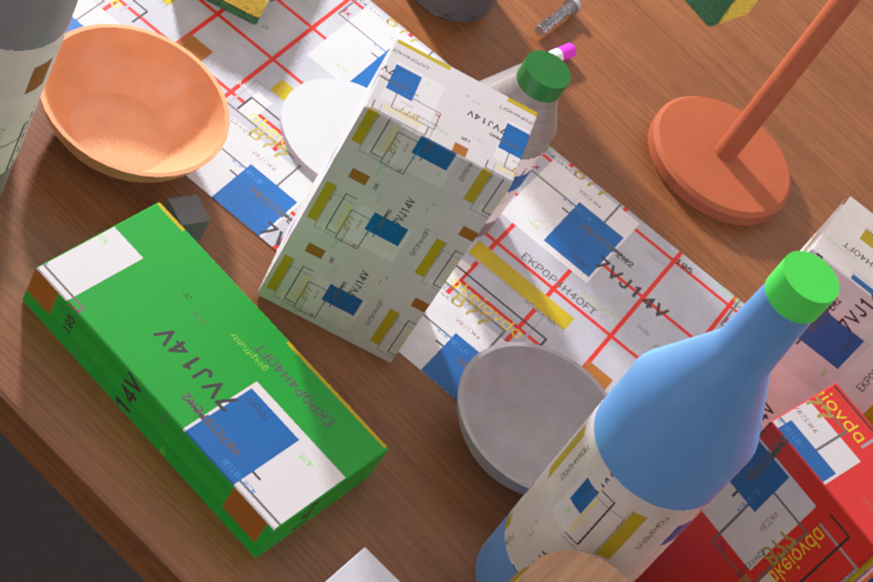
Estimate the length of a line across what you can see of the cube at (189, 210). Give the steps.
Actual size ≈ 2.4 cm
Opposite edges: (177, 197), (206, 228)
Apparent size = √((206 − 177)² + (228 − 197)²) = 42 px
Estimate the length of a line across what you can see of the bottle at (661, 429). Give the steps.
Actual size ≈ 7.4 cm
Opposite edges: (612, 389), (726, 484)
Apparent size = √((726 − 612)² + (484 − 389)²) = 148 px
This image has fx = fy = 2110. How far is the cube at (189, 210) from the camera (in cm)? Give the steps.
Depth = focal length × actual size / apparent size = 2110 × 2.4 / 42 = 120.6 cm
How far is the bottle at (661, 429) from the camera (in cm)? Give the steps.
Depth = focal length × actual size / apparent size = 2110 × 7.4 / 148 = 105.5 cm
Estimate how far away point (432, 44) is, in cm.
143.3
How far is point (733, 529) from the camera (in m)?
1.15
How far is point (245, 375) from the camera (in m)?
1.16
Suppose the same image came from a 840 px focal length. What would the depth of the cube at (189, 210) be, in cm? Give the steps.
Depth = focal length × actual size / apparent size = 840 × 2.4 / 42 = 48.0 cm
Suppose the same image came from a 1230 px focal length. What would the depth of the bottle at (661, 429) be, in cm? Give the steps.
Depth = focal length × actual size / apparent size = 1230 × 7.4 / 148 = 61.5 cm
